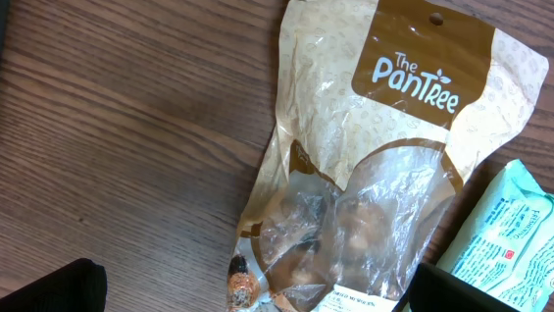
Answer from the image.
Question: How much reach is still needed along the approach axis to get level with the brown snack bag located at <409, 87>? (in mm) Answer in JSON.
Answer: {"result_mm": 90}

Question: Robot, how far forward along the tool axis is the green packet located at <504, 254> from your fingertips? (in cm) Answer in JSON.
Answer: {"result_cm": 7.6}

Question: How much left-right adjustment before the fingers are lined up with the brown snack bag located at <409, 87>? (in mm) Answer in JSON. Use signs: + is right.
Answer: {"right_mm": 80}

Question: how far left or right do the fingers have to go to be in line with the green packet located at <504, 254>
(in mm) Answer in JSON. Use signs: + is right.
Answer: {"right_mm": 152}

